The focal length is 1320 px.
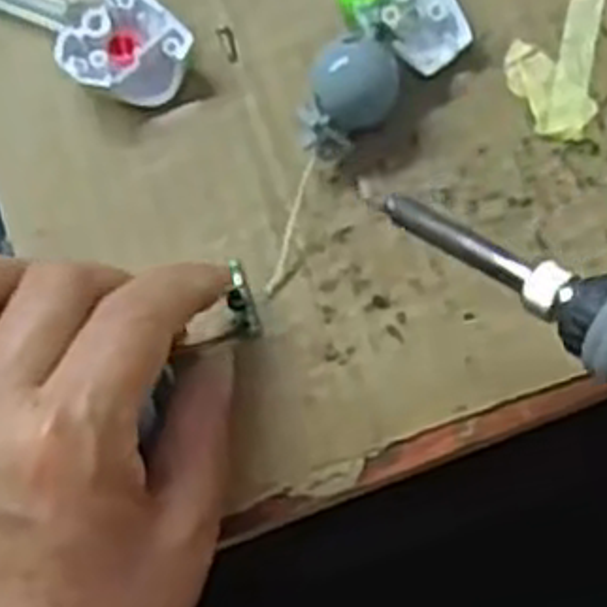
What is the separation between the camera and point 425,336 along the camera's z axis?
36.6cm

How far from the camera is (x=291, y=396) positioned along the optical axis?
36.8 centimetres

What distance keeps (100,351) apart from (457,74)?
13.4 centimetres

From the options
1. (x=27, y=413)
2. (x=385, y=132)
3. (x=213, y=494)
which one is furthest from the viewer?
(x=385, y=132)

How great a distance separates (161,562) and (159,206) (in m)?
0.114

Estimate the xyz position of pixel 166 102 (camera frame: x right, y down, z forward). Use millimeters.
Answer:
(-40, -58, 394)

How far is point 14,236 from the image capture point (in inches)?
15.35

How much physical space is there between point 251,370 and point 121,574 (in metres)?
0.082

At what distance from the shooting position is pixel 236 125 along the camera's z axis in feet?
1.279

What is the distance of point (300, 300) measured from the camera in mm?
374

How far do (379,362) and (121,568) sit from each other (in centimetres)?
9.7

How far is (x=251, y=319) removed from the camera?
1.228 ft

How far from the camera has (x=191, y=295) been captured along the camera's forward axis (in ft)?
1.120

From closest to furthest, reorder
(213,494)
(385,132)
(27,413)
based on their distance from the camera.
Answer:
1. (27,413)
2. (213,494)
3. (385,132)

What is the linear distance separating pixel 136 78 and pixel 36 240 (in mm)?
55

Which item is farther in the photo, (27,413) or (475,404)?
(475,404)

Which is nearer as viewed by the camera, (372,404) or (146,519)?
(146,519)

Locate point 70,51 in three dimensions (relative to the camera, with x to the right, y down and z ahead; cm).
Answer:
(-6.5, -7.0, 38.2)

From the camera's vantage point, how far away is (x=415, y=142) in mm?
378

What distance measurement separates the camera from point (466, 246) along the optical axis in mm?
317

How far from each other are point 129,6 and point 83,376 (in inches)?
4.90

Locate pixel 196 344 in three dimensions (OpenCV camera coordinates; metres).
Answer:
(-0.030, 0.011, 0.370)

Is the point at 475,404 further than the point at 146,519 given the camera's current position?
Yes
